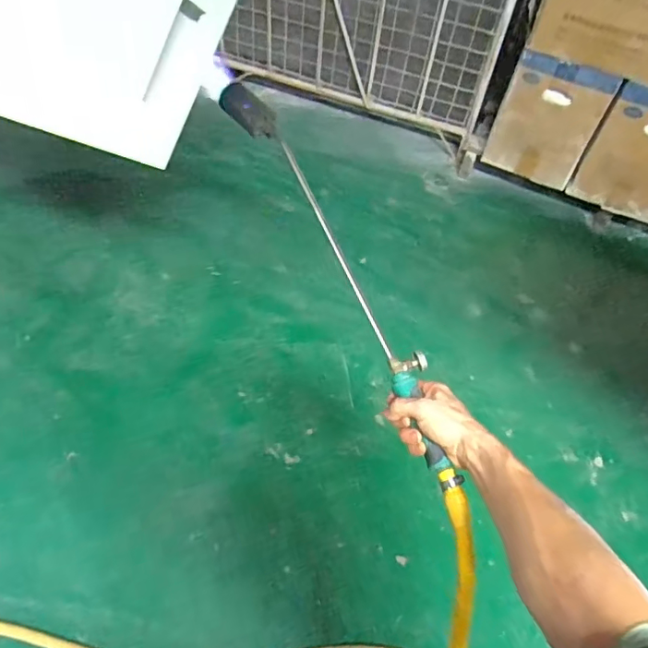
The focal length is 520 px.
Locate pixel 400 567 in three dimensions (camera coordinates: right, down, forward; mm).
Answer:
(153, 487, 1047)

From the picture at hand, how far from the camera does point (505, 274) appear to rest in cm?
148.4

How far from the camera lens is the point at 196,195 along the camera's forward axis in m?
1.544

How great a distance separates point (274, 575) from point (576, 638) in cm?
70.6

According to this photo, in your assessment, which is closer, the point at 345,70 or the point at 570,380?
the point at 570,380

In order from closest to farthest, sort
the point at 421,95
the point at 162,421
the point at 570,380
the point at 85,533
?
the point at 85,533
the point at 162,421
the point at 570,380
the point at 421,95

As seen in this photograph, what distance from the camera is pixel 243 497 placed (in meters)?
1.106

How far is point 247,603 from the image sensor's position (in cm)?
94.0

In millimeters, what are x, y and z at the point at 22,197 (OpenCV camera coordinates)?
(-865, -364, 1501)

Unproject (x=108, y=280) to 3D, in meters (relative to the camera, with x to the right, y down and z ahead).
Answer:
(-0.568, -0.116, 1.377)

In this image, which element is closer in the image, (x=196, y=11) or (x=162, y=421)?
(x=196, y=11)

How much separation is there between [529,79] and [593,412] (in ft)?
3.219

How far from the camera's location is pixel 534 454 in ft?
4.180

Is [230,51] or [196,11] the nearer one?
[196,11]

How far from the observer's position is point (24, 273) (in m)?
1.361

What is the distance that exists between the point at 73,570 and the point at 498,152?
165.3 centimetres

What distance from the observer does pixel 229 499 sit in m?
1.101

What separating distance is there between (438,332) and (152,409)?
737mm

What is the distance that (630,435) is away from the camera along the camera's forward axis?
3.888 feet

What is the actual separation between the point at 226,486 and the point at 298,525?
0.601ft

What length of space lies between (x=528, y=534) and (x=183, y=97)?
75.1 centimetres

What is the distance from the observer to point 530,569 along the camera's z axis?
16.59 inches

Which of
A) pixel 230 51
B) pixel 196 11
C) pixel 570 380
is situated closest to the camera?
pixel 196 11
